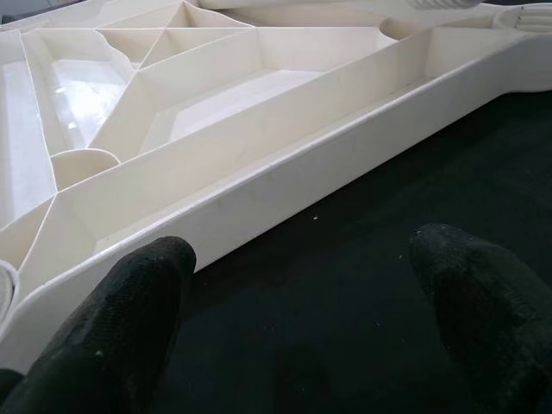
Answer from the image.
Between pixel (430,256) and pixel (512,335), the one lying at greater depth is pixel (430,256).
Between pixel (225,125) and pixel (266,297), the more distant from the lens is pixel (225,125).
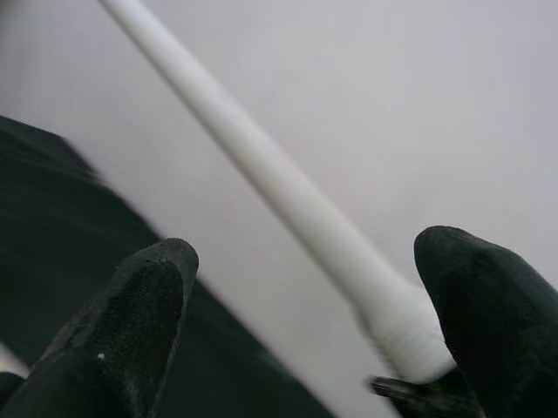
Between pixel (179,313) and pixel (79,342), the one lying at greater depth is pixel (179,313).
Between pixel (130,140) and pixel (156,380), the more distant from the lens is pixel (130,140).
